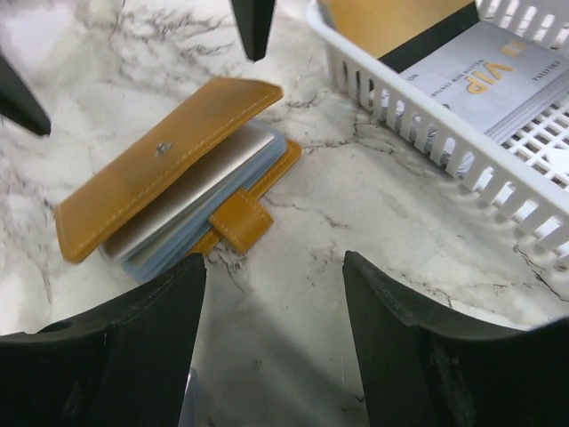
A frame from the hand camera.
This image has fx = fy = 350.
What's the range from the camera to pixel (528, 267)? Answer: ~0.144 m.
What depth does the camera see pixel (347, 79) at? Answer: ~0.189 m.
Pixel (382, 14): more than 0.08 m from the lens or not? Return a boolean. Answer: True
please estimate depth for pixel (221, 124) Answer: ~0.136 m.
